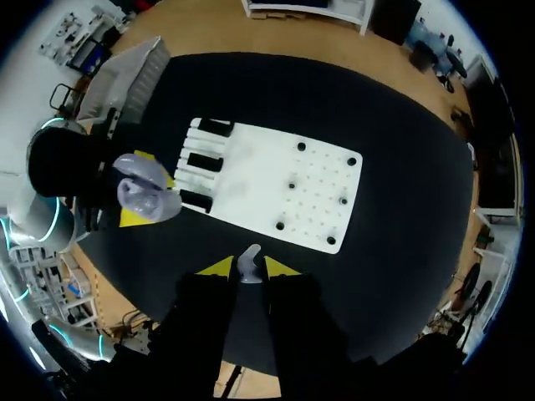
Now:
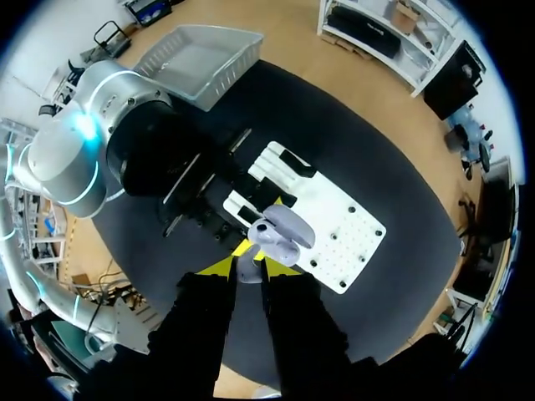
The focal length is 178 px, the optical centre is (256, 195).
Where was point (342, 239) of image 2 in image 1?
[305, 185]
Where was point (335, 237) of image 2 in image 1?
[295, 186]
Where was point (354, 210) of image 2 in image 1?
[304, 146]
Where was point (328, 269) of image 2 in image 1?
[303, 227]
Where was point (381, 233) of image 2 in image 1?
[356, 160]
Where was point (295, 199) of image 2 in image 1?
[221, 160]
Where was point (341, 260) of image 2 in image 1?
[316, 211]
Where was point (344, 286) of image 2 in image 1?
[334, 241]
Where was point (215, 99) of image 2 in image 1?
[141, 109]
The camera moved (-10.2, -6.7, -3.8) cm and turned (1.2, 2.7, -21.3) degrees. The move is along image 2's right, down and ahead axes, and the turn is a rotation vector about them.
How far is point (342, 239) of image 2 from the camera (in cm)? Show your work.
In image 1: (305, 185)
Lens distortion: too large to triangulate
Depth by eye ≈ 29.5 cm
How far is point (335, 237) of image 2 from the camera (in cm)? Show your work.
In image 1: (295, 186)
Lens distortion: too large to triangulate
Depth by eye ≈ 29.2 cm
